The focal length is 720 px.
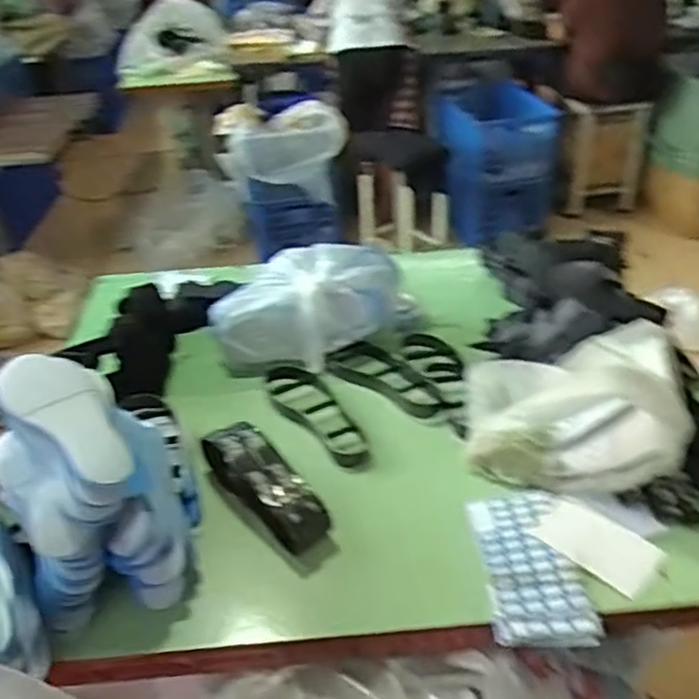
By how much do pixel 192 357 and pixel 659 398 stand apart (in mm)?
811

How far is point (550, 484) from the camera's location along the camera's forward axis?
42.88 inches

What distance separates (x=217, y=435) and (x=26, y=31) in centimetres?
161.2

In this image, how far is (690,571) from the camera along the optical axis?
96.7 cm

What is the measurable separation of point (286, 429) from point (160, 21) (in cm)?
169.3

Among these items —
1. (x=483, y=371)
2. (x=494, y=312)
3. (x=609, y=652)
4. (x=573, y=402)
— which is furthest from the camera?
(x=494, y=312)

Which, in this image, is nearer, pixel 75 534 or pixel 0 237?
pixel 75 534

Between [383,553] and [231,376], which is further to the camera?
[231,376]

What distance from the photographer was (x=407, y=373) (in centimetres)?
131.5

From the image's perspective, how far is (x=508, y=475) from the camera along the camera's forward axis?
1.095 metres

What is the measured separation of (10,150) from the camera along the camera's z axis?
1.694 m

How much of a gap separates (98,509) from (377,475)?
0.455 m

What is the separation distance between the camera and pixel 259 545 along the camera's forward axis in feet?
3.597

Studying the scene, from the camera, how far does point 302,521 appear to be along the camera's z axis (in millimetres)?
985

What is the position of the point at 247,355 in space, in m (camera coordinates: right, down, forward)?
(-0.188, 0.011, 1.333)

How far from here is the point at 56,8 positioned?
2.542 meters

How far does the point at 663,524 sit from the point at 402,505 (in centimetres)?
37.1

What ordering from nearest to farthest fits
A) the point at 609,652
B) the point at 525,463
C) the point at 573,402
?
the point at 609,652
the point at 573,402
the point at 525,463

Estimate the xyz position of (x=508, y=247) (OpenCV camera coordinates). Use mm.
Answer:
(333, -212, 1505)

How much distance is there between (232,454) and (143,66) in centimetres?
184.6

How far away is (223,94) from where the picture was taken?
2.765m

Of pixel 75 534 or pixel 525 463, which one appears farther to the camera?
pixel 525 463

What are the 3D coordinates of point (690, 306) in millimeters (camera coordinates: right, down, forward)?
(1264, -159, 2663)
